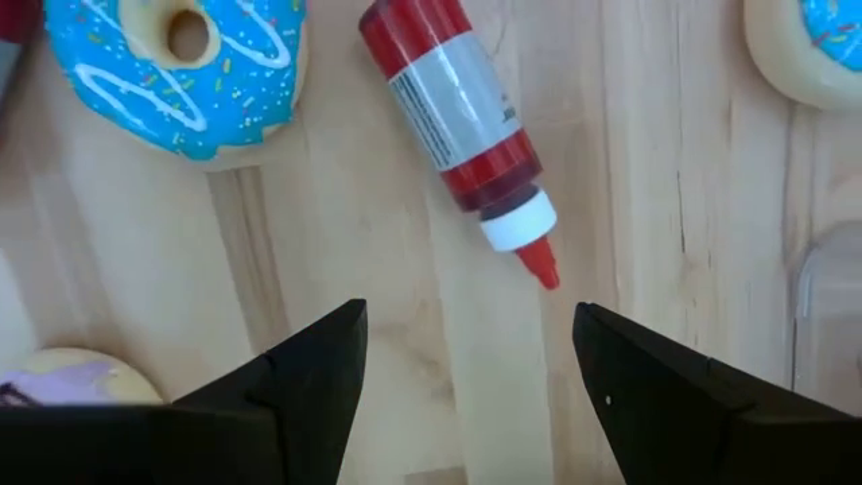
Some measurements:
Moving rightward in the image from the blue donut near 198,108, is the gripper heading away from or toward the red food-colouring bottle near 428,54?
Toward
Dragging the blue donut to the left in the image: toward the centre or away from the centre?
Away from the centre
